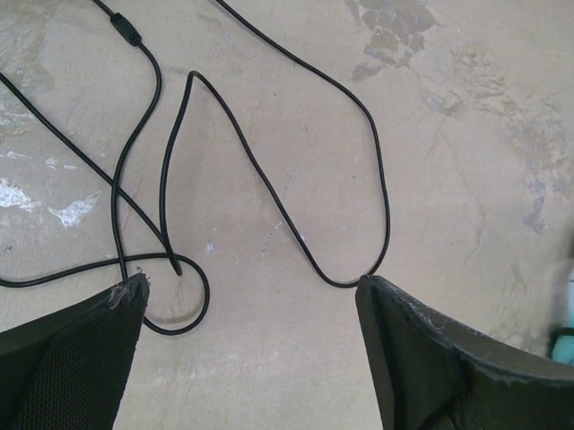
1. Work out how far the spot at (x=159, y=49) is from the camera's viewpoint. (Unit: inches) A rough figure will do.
10
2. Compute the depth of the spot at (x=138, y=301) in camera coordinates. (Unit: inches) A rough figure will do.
5
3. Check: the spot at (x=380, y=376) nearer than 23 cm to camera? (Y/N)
Y
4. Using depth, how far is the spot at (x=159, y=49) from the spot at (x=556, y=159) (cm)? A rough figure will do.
42
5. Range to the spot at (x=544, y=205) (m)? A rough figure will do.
0.41
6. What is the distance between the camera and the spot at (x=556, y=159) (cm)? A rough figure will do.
42
